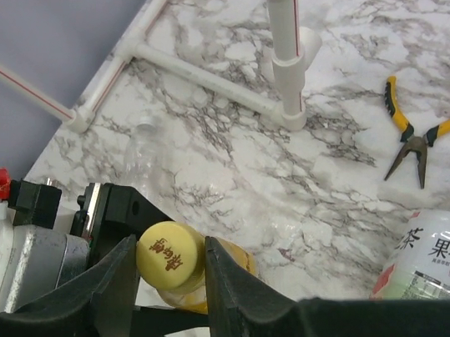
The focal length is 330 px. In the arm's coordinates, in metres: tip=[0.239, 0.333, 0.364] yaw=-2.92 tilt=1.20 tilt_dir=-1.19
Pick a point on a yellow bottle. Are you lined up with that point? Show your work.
Yellow bottle: at (170, 248)
Going straight down, the gripper lands at: (172, 244)
Offset right in the image ≈ 0.003 m
Offset up in the image ≈ -0.004 m
Image right, in the arm's axes = (cos(yaw), sin(yaw)) = (cos(-2.92), sin(-2.92)) = (-0.976, -0.220)
Image up, in the arm's axes = (-sin(yaw), cos(yaw)) = (0.220, -0.976)
Move = offset right × image right + offset up × image up = 0.003 × (-0.976, -0.220) + (-0.004) × (0.220, -0.976) = (-0.004, 0.003) m
Goal = tip + move = (0.239, 0.333) + (-0.004, 0.003) = (0.235, 0.336) m
Distance to move = √((-0.004)² + 0.003²) = 0.005 m
Lined up (within 0.02 m)? 0.005 < 0.02, so yes
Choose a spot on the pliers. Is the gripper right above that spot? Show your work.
Pliers: at (415, 144)
Going straight down, the gripper lands at: (172, 244)
Offset right in the image ≈ 0.194 m
Offset up in the image ≈ 0.168 m
Image right, in the arm's axes = (cos(yaw), sin(yaw)) = (cos(-2.92), sin(-2.92)) = (-0.976, -0.220)
Image up, in the arm's axes = (-sin(yaw), cos(yaw)) = (0.220, -0.976)
Move = offset right × image right + offset up × image up = 0.194 × (-0.976, -0.220) + 0.168 × (0.220, -0.976) = (-0.152, -0.207) m
Goal = tip + move = (0.239, 0.333) + (-0.152, -0.207) = (0.087, 0.126) m
Distance to move = √((-0.152)² + (-0.207)²) = 0.257 m
Lined up (within 0.02 m)? 0.257 ≥ 0.02, so no
